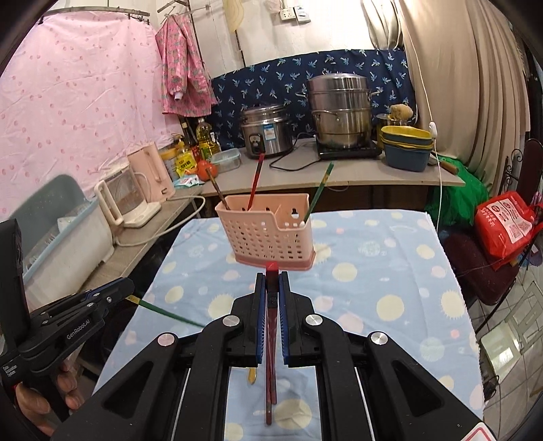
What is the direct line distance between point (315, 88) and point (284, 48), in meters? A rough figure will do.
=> approximately 0.58 meters
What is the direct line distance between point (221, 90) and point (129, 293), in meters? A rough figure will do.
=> approximately 1.30 meters
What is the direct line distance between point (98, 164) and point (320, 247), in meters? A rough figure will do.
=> approximately 0.94 meters
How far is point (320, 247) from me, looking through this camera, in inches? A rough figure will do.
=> approximately 19 inches
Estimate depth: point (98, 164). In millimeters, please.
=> approximately 648 millimeters
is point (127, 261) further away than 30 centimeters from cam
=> yes
